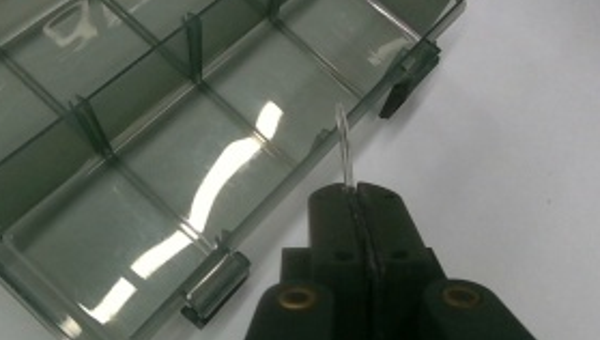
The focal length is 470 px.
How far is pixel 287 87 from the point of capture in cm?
21.2

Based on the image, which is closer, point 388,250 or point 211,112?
point 388,250

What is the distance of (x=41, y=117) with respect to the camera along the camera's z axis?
0.610ft

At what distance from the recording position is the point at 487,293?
70mm

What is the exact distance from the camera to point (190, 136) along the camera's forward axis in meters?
0.194

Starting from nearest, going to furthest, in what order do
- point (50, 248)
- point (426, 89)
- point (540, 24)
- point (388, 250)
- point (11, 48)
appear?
point (388, 250)
point (50, 248)
point (11, 48)
point (426, 89)
point (540, 24)

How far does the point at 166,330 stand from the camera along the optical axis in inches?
6.65

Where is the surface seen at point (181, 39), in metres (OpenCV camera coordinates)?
(-0.043, -0.047, 0.171)

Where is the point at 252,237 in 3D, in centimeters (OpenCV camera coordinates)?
(-1.9, 2.7, 18.7)

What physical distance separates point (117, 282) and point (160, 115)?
6.9cm

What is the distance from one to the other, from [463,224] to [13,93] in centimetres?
19.6

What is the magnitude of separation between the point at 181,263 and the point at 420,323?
0.125 m

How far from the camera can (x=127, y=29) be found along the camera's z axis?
20.6 centimetres

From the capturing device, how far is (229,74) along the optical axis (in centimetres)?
20.7

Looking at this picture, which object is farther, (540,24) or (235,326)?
(540,24)

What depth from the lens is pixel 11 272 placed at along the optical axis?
0.164 metres

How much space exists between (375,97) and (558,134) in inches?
4.70
